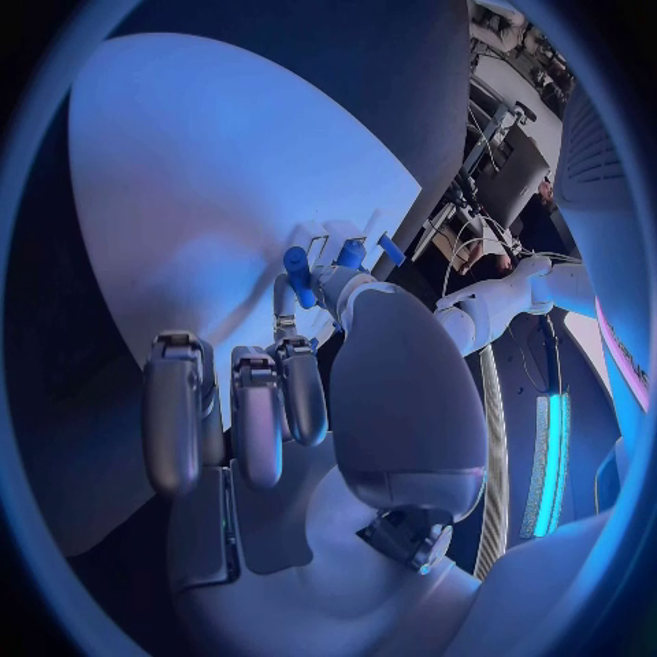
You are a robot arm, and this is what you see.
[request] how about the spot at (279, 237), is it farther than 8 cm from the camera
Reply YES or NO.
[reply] YES
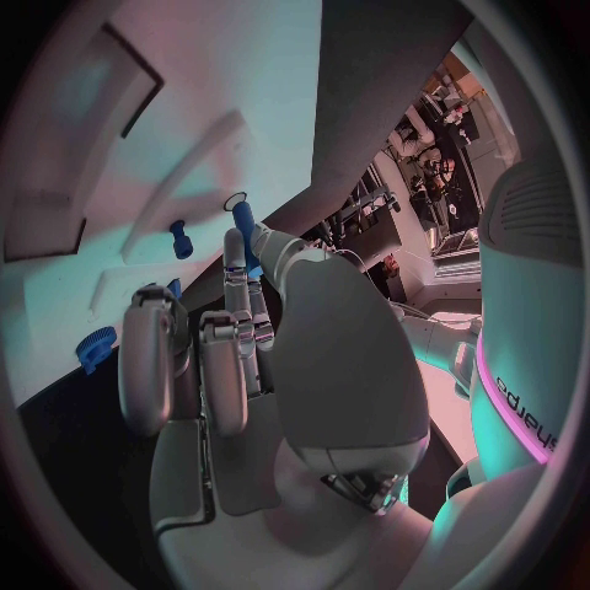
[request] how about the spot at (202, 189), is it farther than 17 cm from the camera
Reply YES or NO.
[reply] NO
